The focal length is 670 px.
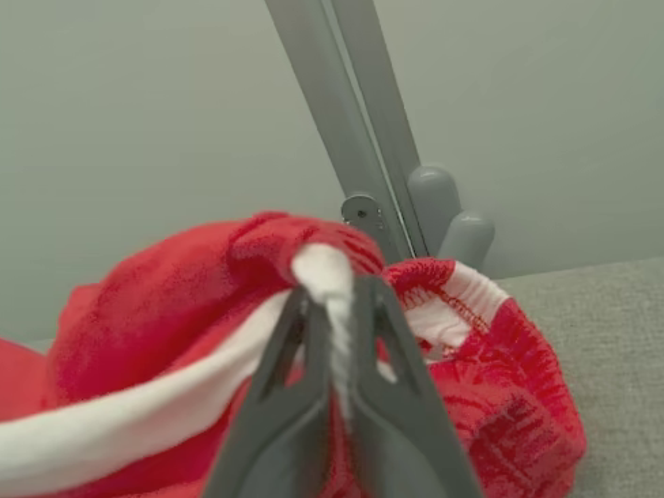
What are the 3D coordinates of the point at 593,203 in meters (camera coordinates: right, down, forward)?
(0.214, -0.037, 0.552)

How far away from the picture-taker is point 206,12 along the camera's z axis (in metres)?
0.492

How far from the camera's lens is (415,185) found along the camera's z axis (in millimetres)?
571

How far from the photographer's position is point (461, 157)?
0.547 meters

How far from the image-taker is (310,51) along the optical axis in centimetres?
50.6

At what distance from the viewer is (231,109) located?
0.537 metres

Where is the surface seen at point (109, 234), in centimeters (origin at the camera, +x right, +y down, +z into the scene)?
(-21.2, -1.3, 63.9)

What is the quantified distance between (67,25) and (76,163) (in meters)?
0.129

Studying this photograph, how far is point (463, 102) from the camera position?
1.694ft

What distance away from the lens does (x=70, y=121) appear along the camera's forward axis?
0.565m

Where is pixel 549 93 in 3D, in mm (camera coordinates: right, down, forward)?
(161, -115, 499)

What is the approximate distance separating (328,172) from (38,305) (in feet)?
1.216

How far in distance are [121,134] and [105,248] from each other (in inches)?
5.32

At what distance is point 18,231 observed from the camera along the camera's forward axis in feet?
2.149

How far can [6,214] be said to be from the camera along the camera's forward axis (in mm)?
643
